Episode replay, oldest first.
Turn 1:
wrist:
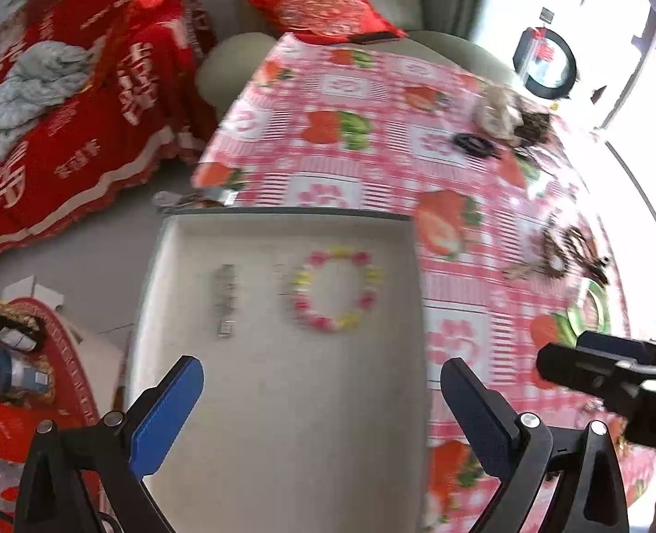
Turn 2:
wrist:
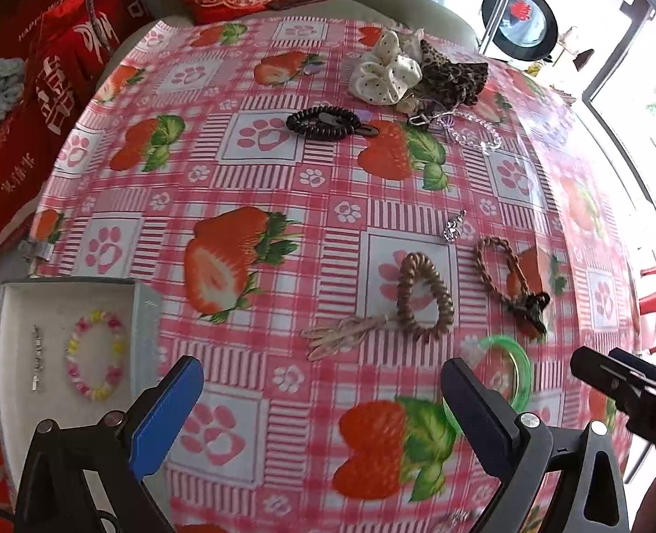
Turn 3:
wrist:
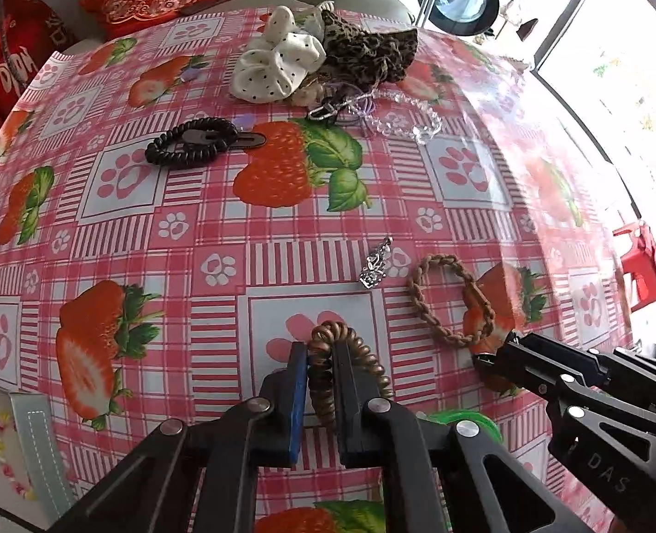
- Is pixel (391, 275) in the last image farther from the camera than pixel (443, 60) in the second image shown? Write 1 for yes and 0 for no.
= 0
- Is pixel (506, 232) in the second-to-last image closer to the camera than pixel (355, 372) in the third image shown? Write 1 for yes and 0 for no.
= 0
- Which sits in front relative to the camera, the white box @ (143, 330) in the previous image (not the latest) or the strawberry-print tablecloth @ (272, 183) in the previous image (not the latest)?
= white box
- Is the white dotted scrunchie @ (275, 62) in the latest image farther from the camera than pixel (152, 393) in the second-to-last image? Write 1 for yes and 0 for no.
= 1
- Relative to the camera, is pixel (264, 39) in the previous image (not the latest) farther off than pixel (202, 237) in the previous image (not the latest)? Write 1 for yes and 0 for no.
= 1
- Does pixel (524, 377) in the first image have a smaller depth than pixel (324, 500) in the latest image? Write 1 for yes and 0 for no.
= 0
